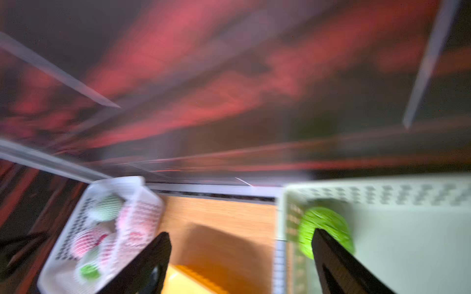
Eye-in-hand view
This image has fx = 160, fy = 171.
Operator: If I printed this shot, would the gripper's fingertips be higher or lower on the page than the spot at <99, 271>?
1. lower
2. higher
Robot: 2
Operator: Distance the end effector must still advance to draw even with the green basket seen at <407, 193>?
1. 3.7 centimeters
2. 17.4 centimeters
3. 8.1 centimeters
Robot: 3
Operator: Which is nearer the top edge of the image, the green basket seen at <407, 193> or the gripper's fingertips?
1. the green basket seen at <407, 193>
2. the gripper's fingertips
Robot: 1
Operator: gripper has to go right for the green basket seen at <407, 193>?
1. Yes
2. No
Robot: 1
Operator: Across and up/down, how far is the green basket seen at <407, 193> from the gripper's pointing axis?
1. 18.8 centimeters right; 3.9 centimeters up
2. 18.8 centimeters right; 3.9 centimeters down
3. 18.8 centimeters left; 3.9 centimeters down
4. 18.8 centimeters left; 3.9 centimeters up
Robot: 2
